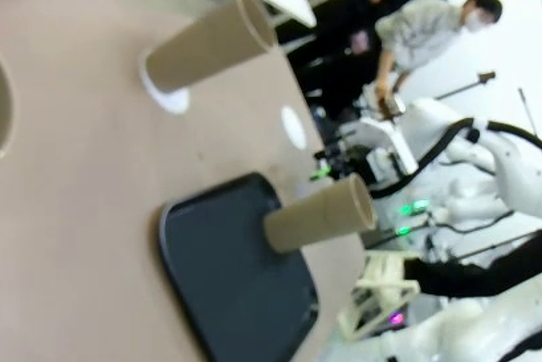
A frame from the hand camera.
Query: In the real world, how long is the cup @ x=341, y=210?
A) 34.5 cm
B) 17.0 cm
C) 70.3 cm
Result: B
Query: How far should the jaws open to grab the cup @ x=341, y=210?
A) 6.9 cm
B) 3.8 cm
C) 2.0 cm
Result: A
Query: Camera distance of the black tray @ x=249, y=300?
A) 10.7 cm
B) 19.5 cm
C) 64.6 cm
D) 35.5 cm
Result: C
